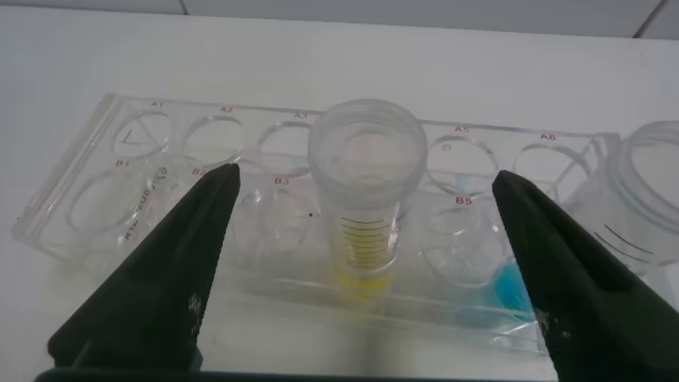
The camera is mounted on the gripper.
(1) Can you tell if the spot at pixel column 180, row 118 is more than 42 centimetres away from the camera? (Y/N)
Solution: N.
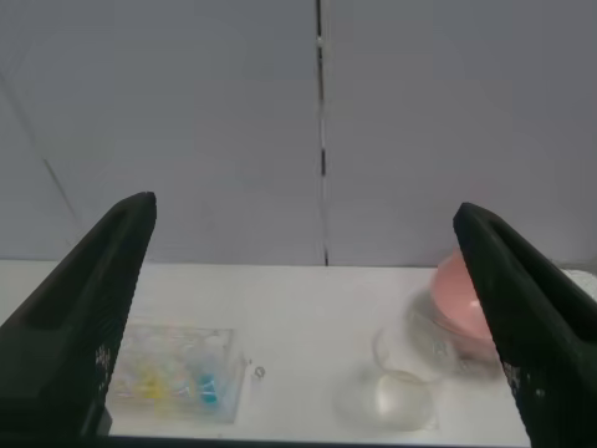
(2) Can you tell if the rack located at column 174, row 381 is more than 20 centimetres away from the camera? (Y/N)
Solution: Y.
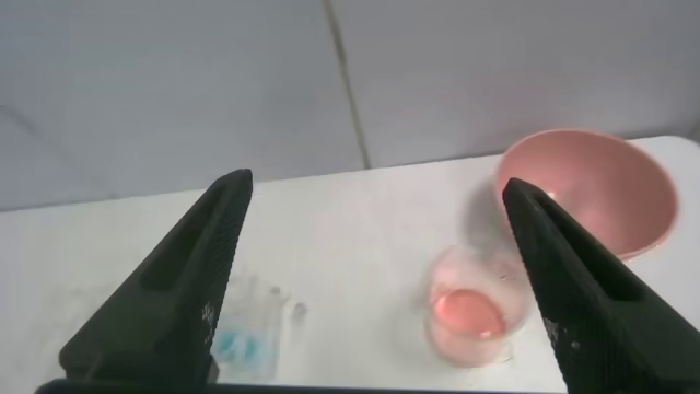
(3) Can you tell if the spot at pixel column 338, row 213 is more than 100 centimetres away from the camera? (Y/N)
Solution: N.
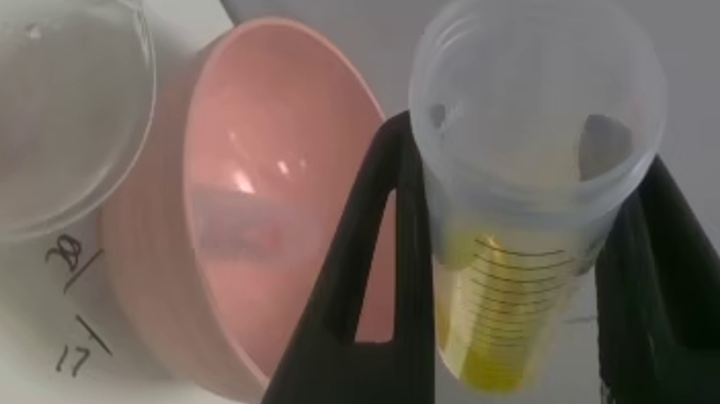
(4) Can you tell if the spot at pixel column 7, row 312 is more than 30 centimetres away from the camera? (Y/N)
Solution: N.
